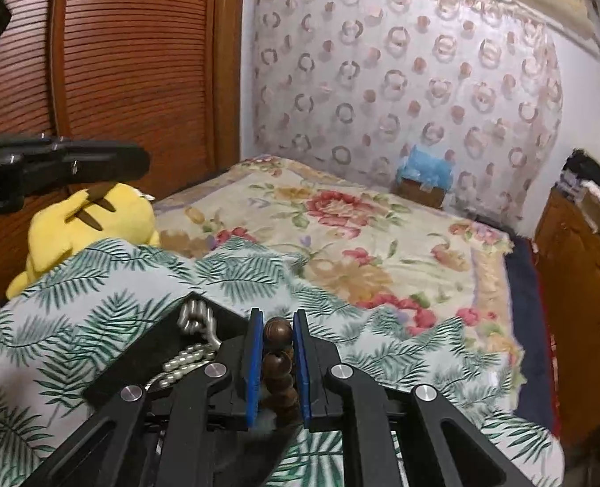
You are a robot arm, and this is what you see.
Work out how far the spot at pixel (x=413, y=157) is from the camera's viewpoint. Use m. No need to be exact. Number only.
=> 1.71
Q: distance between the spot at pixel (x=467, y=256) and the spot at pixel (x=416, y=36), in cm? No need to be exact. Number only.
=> 144
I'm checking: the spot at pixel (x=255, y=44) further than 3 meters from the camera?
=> Nope
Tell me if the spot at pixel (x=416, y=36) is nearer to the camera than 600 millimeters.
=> Nope
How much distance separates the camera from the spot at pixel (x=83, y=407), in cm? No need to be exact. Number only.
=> 15
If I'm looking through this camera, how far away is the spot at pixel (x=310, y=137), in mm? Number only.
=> 1965
